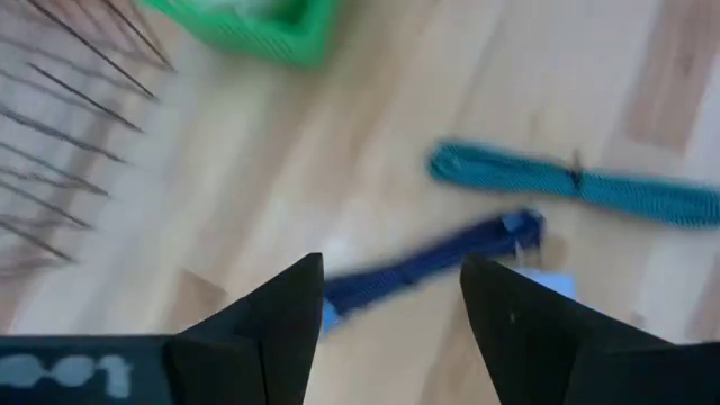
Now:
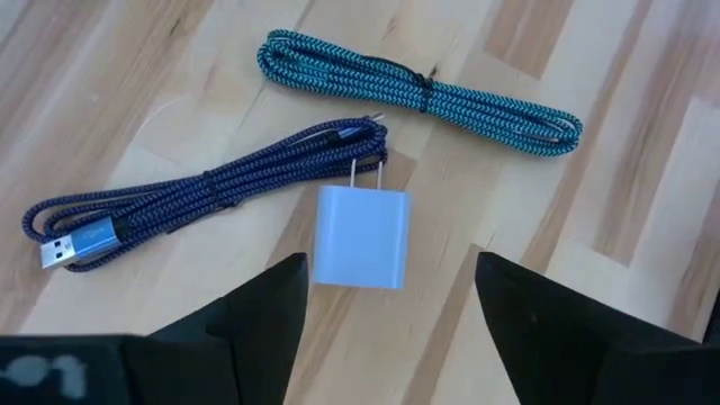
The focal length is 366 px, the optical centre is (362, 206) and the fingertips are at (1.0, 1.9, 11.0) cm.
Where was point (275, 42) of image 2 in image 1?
[444, 152]
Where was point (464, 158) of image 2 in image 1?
[615, 233]
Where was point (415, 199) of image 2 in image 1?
[573, 274]
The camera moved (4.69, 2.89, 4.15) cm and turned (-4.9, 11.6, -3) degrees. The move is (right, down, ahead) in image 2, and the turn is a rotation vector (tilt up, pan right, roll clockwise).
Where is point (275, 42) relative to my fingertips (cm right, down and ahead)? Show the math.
In image 1: (444, 152)
Lens distortion: small
With the camera's turn undone = (444, 152) rotated by (4.9, -11.6, 3) degrees = (373, 124)
Disparity in x = 373 - 275 = 98 px
Pixels from centre = 373 - 362 = 11 px
Depth = (focal length * move right - pixels from centre * move ahead) / disparity = (366 * 4.69 - 11 * 4.15) / 98 = (1716.54 - 45.65) / 98 = 1670.89 / 98 = 17.0 cm
Right of the camera = (x - centre x) * depth / focal length = (275 - 362) * 17.0 / 366 = -4.0 cm
Down from the camera = (y - centre y) * depth / focal length = (42 - 206) * 17.0 / 366 = -7.6 cm
Offset = (right, down, depth) - fingertips = (-4.0, -7.6, 17.0) - (1.0, 1.9, 11.0) = (-5.0, -9.5, 6.0) cm
Between the fingers? no
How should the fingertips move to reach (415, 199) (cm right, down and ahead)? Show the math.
In image 1: (573, 274)
Lens distortion: small
With the camera's turn undone = (573, 274) rotated by (4.9, -11.6, 3) degrees = (479, 246)
Disparity in x = 479 - 415 = 64 px
Pixels from centre = 479 - 362 = 117 px
Depth = (focal length * move right - pixels from centre * move ahead) / disparity = (366 * 4.69 - 117 * 4.15) / 64 = (1716.54 - 485.55) / 64 = 1230.99 / 64 = 19.2 cm
Right of the camera = (x - centre x) * depth / focal length = (415 - 362) * 19.2 / 366 = 2.8 cm
Down from the camera = (y - centre y) * depth / focal length = (199 - 206) * 19.2 / 366 = -0.4 cm
Offset = (right, down, depth) - fingertips = (2.8, -0.4, 19.2) - (1.0, 1.9, 11.0) = (1.8, -2.3, 8.2) cm
Between the fingers? no
